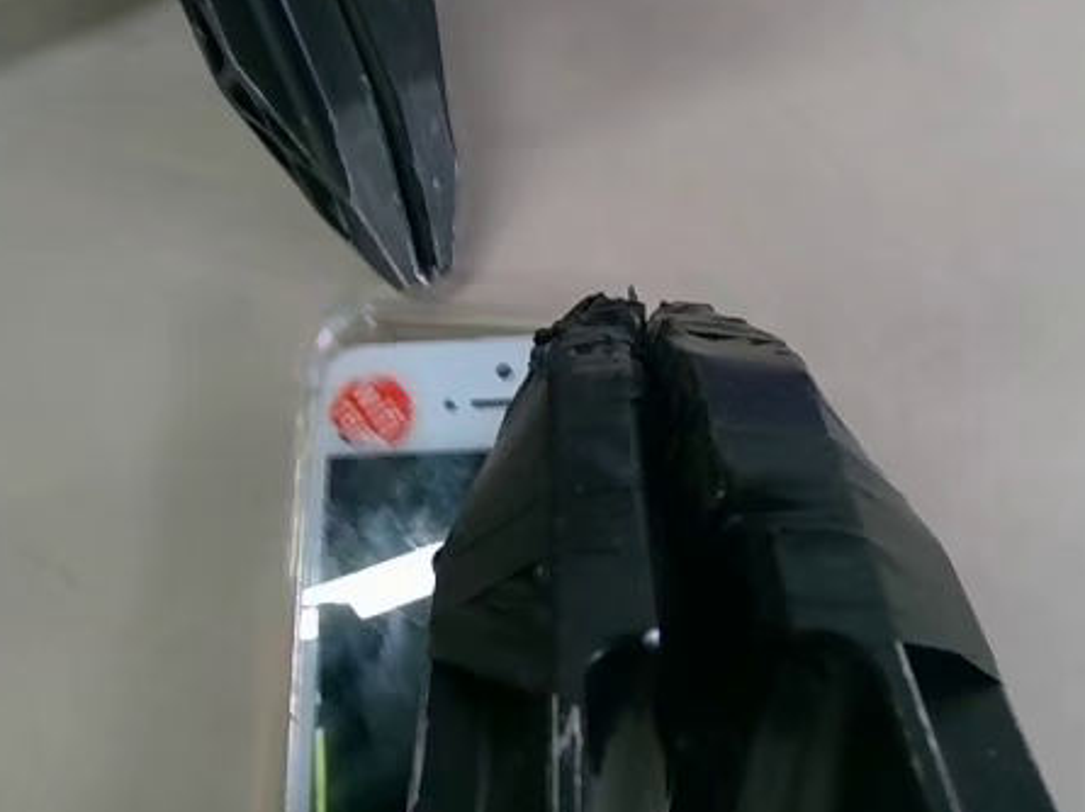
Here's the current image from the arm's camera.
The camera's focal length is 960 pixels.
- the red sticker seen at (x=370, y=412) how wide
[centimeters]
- 1.2 centimeters
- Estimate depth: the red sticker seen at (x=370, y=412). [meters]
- 0.138 meters
